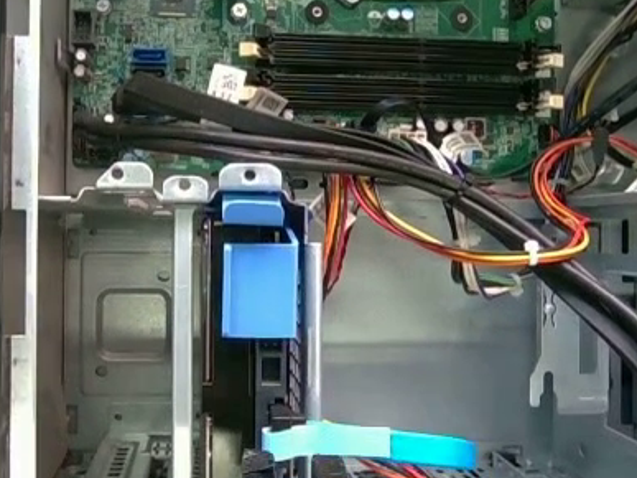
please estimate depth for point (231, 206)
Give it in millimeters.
174 millimeters
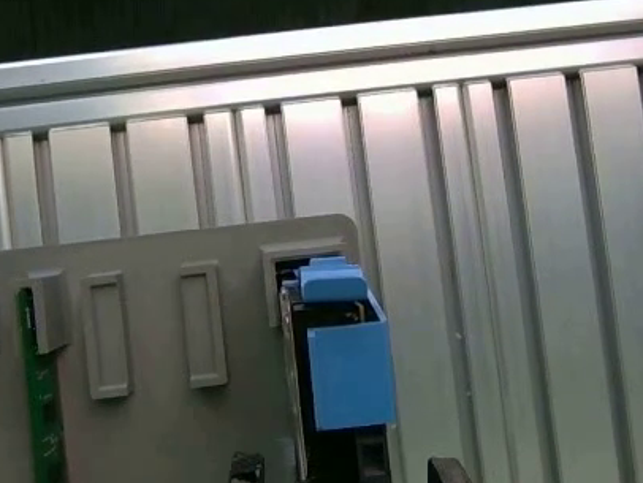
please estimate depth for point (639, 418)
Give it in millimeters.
330 millimeters
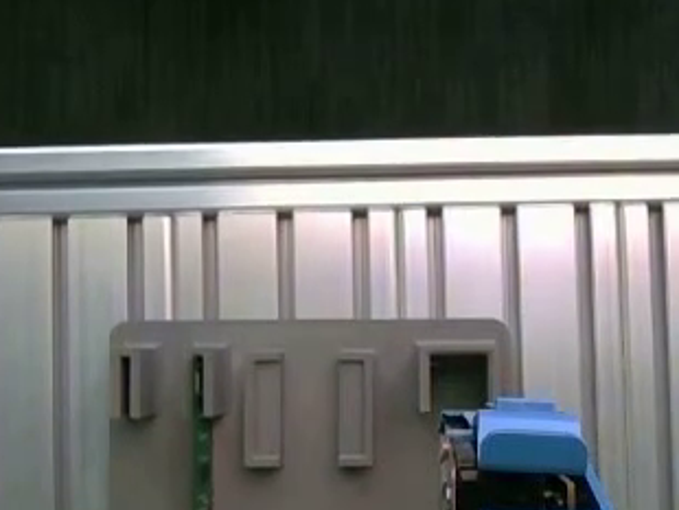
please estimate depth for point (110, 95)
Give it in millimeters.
1359 millimeters
